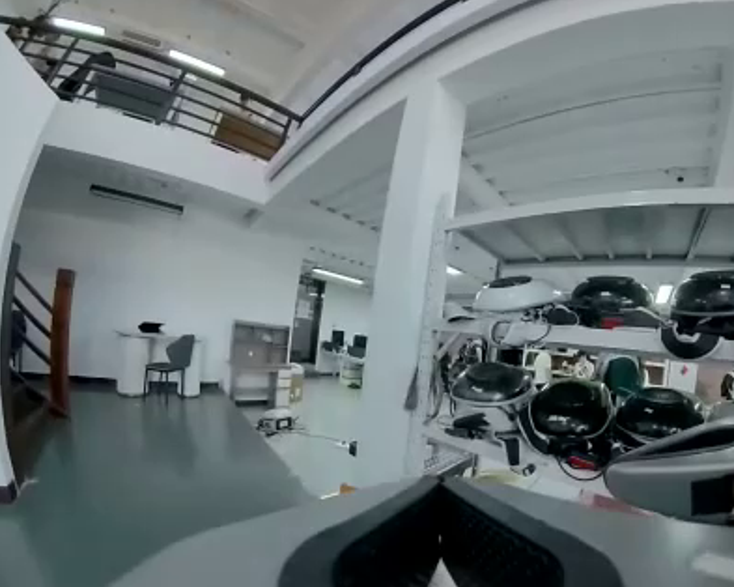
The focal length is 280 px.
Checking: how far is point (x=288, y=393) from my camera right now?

About 4.23 m from the camera.

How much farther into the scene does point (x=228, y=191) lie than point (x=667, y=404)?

2.50 m, approximately.

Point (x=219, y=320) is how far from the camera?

Around 3.95 m.

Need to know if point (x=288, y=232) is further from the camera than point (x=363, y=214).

Yes

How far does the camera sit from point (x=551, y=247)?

Somewhere near 1.14 m.

